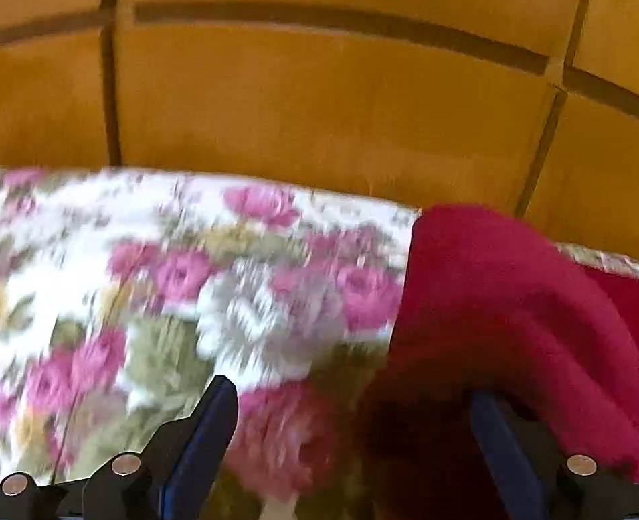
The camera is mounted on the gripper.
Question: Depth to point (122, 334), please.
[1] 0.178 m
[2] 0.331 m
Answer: 1

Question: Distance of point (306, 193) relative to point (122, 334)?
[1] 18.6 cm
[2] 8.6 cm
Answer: 1

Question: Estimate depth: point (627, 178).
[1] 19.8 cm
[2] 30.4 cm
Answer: 2

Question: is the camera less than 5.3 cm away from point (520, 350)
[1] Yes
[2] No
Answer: 2

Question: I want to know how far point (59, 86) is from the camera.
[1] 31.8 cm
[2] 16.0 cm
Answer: 1

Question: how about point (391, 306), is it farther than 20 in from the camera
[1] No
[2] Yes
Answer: 1

